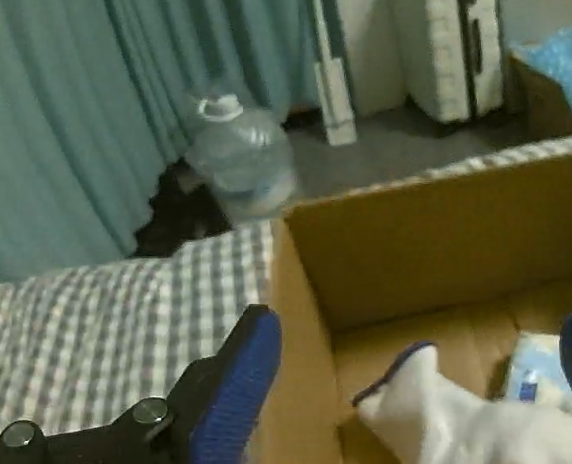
blue cuff position in the image ... (402, 368)
which nearer the point at (80, 299) or the point at (331, 133) ... the point at (80, 299)
camera-nearest of the point at (313, 90) and the pale blue tissue pack ... the pale blue tissue pack
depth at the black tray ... not visible
